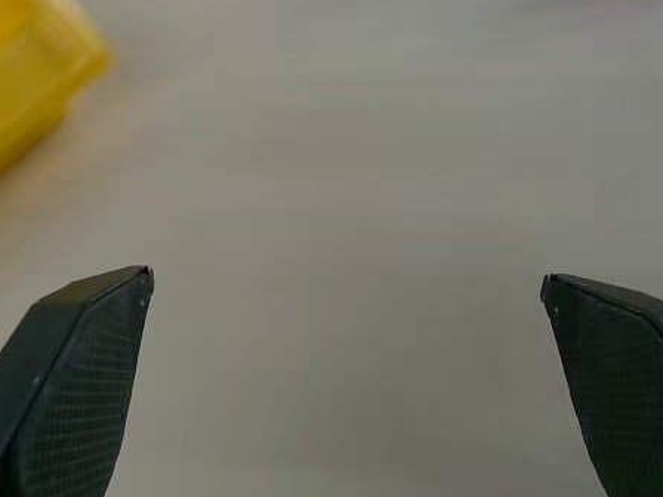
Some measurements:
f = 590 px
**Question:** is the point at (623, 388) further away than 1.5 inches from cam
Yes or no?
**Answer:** Yes

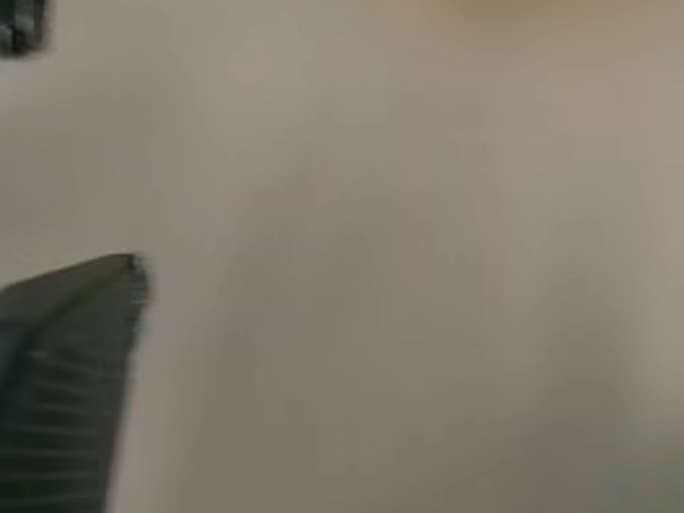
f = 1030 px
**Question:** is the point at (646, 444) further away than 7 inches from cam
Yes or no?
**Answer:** Yes

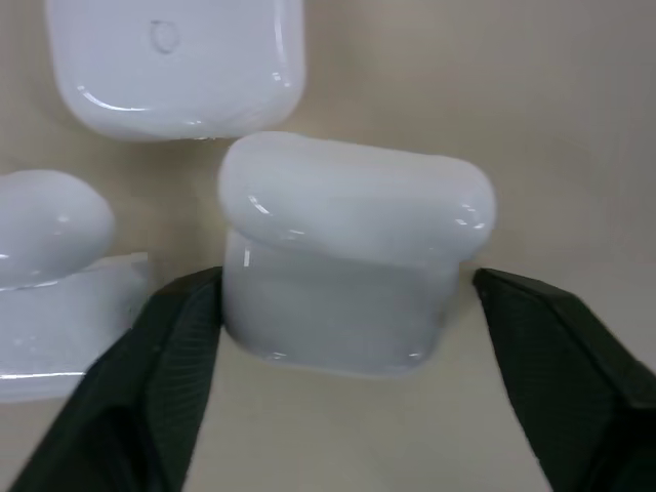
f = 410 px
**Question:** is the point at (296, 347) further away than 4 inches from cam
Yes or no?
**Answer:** No

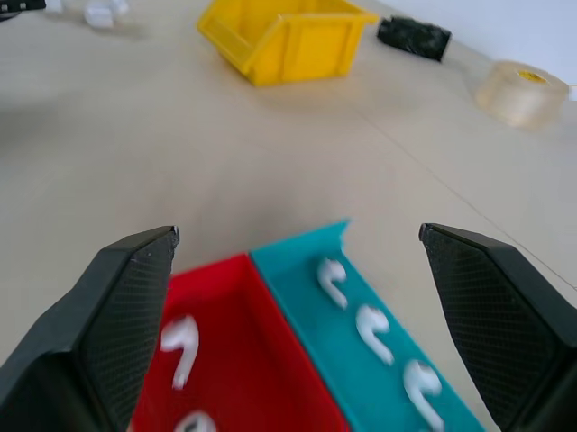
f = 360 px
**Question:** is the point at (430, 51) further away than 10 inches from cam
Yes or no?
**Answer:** Yes

